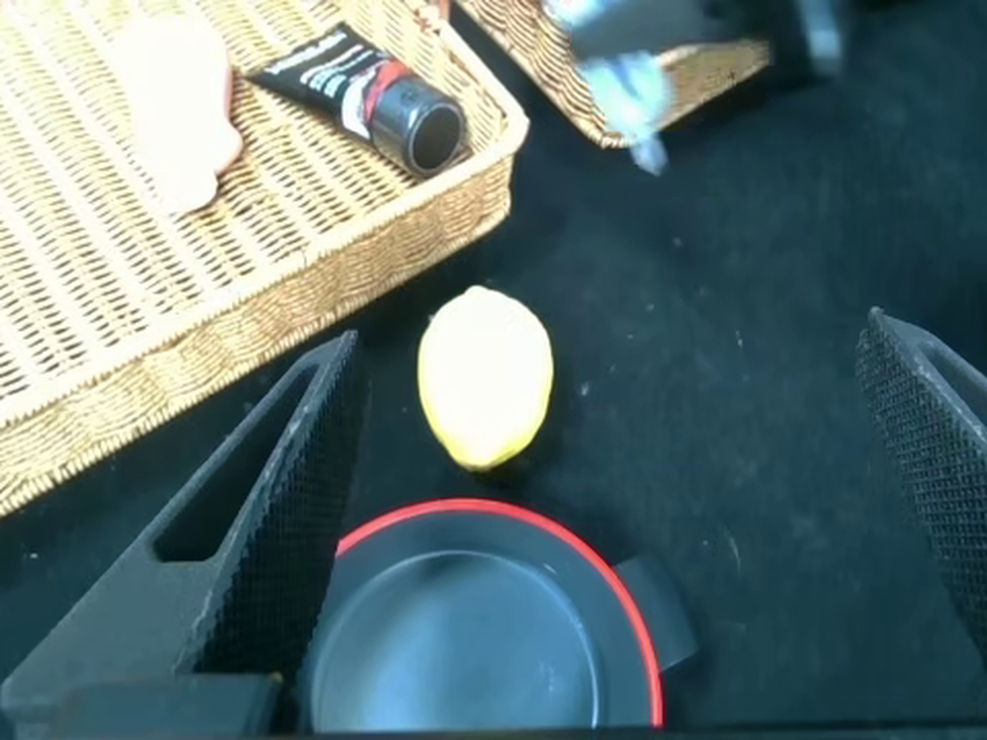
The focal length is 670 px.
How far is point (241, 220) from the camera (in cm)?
35.9
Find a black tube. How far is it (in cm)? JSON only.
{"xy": [371, 93], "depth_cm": 35.6}
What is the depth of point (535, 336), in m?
0.309
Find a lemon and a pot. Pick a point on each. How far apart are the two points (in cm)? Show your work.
Lemon: at (486, 379), depth: about 29.9 cm
Pot: at (469, 638), depth: about 29.9 cm
Gap in the image plane: about 11.7 cm
Depth gap = 29.9 - 29.9 = 0.0 cm
Total distance = sqrt(gap in the image plane^2 + depth gap^2) = sqrt(11.7^2 + 0.0^2) = 11.7 cm
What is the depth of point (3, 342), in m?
0.309
